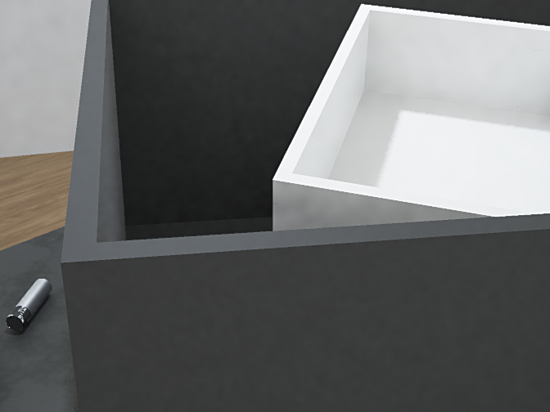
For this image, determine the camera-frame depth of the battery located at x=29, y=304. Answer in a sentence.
In this image, the depth of the battery located at x=29, y=304 is roughly 59 cm.
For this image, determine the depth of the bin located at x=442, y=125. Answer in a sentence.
In this image, the depth of the bin located at x=442, y=125 is roughly 54 cm.
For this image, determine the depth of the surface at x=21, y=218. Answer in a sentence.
In this image, the depth of the surface at x=21, y=218 is roughly 256 cm.
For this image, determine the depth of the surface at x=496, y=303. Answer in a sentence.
In this image, the depth of the surface at x=496, y=303 is roughly 32 cm.
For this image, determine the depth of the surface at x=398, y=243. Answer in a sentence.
In this image, the depth of the surface at x=398, y=243 is roughly 30 cm.
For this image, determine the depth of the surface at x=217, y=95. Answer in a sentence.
In this image, the depth of the surface at x=217, y=95 is roughly 67 cm.
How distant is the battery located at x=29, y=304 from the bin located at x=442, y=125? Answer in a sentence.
distance from the bin located at x=442, y=125 to the battery located at x=29, y=304 is roughly 34 cm
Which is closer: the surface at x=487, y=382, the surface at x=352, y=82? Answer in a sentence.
Comparing the surface at x=487, y=382 with the surface at x=352, y=82, the nearer to the camera is the surface at x=487, y=382.
